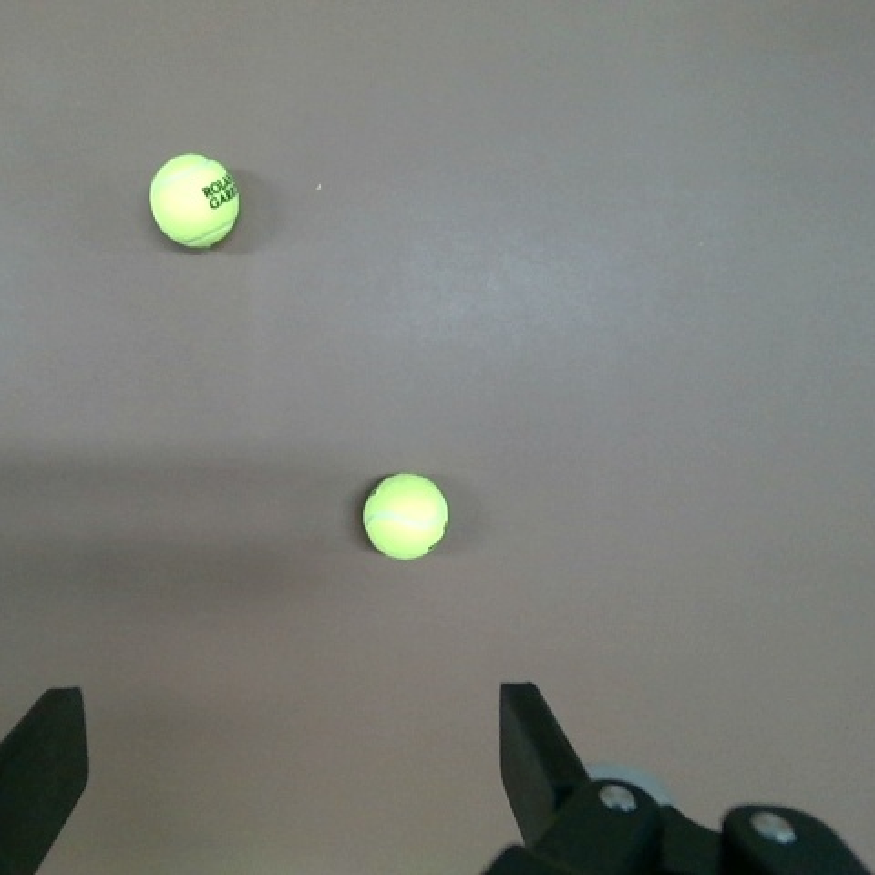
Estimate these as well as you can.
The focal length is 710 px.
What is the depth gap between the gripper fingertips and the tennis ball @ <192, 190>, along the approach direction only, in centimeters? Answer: 38.4 cm in the pointing direction.
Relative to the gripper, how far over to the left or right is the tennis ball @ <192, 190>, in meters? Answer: 0.095 m to the left, approximately.
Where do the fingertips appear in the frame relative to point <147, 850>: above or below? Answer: In the frame, the fingertips are above point <147, 850>.
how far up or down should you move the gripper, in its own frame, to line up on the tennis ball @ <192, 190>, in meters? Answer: It's 0.202 m up in the gripper's frame.
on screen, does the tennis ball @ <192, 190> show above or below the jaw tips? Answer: In the image, the tennis ball @ <192, 190> is above the jaw tips.
